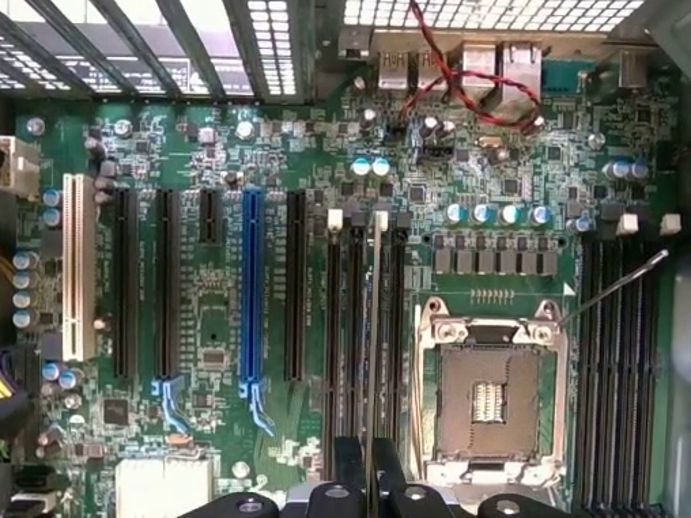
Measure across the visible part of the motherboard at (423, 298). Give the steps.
Physical size ≈ 32.2 cm
Endpoints: (17, 330), (670, 279)
Size in the image = sqrt((670 - 17)^2 + (330 - 279)^2) = 655 px
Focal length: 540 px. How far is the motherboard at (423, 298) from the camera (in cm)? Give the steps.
Distance = focal length * physical size / size in the image = 540 * 32.2 / 655 = 26.5 cm
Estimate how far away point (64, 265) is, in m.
0.24
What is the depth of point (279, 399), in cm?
26.3
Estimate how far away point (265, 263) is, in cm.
26.0
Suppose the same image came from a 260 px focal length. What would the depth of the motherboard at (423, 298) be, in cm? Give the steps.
Distance = focal length * physical size / size in the image = 260 * 32.2 / 655 = 12.8 cm
